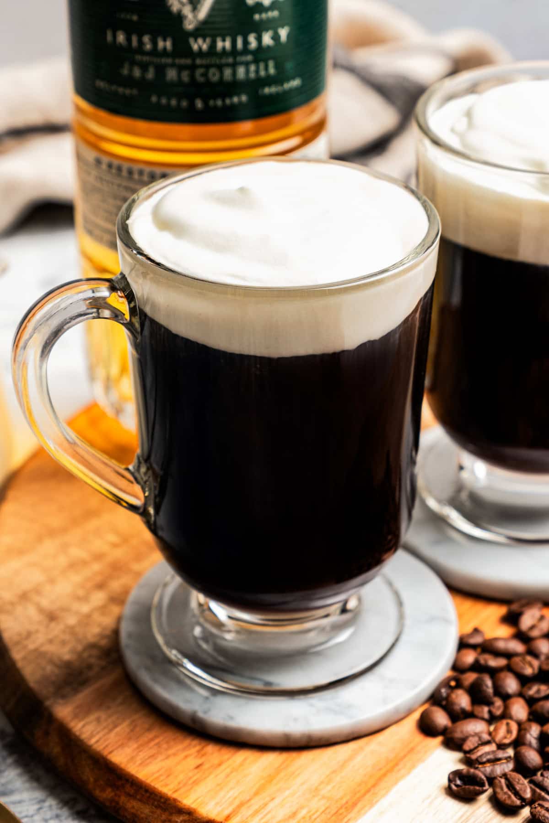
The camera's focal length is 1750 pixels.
Find the distance between the marble coaster at (318,707) and the camera.
0.482 m
How much distance separates the camera from the whipped cream topping at (277,253)?
0.432 m
How much distance separates the camera from the dark coffee liquid at (282,462)?
0.447 m
Depth of the spot at pixel (431,470) minus depth of the glass rim at (262,290)?
0.180 m
Camera-to-mug glass foot at (275,640) range?
0.504 m
